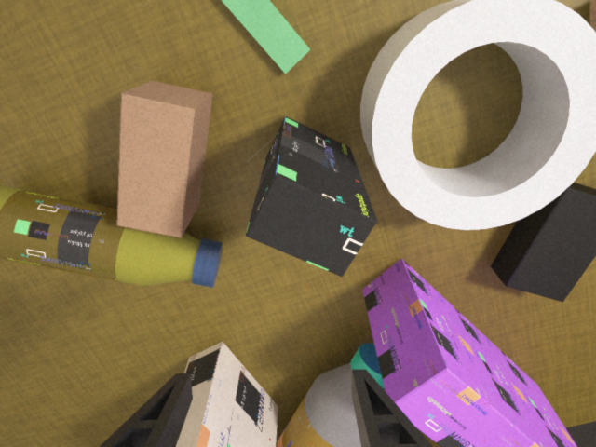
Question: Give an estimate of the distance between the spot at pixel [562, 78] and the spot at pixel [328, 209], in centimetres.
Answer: 13 cm

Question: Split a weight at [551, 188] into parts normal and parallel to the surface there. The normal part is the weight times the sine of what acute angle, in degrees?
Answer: 90 deg

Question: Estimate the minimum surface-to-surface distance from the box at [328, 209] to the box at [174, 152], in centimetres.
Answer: 4 cm

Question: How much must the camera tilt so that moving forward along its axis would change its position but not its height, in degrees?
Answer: 64 deg

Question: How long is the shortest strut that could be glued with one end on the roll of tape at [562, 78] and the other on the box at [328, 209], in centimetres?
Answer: 1 cm

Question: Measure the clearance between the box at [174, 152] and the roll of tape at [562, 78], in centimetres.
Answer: 9 cm

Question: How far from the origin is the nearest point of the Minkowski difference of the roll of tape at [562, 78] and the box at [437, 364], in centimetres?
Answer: 5 cm

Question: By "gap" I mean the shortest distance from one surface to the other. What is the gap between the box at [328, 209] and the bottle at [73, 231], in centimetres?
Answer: 6 cm

